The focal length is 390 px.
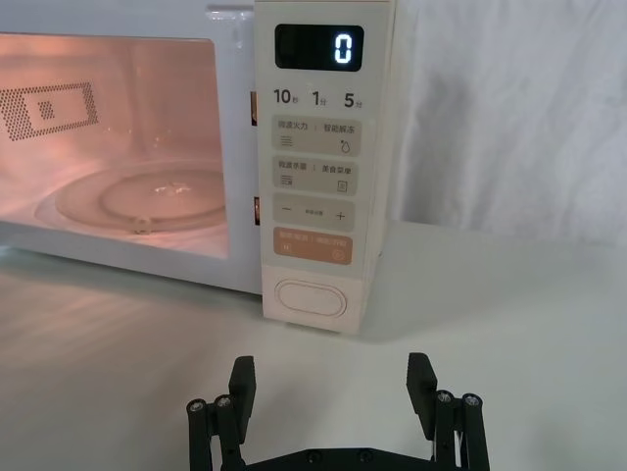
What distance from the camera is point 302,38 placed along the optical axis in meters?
0.224

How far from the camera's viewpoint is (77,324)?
1.071ft

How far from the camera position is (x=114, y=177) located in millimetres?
508

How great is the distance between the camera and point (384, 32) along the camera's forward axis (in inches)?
8.38

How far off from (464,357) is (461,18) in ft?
1.439

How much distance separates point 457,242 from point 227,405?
40.6cm

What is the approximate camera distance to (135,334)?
12.53 inches

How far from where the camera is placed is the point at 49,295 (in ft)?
1.177

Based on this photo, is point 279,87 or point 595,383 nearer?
point 279,87

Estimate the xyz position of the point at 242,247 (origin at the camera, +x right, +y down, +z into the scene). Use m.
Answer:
(-0.054, 0.008, 0.299)

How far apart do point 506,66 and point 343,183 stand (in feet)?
1.310

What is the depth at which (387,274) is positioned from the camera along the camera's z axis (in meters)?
0.415

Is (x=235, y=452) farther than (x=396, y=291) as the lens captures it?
No

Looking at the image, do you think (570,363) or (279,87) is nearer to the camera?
(279,87)

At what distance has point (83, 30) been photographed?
25.7 centimetres

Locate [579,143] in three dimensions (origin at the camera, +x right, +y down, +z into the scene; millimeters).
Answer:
(365, -129, 522)

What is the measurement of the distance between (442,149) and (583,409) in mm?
399
